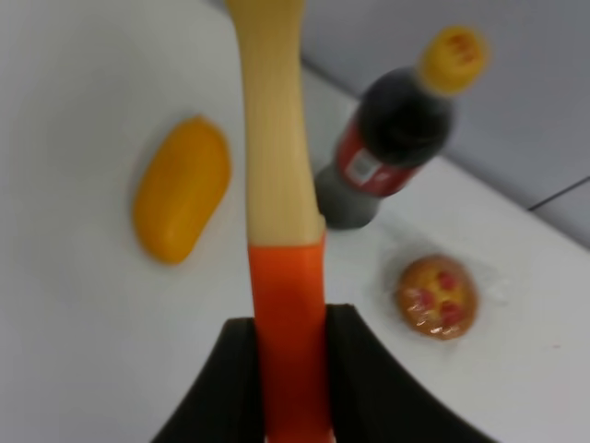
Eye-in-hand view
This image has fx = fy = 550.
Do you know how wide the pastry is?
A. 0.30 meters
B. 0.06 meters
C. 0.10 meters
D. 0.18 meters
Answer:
B
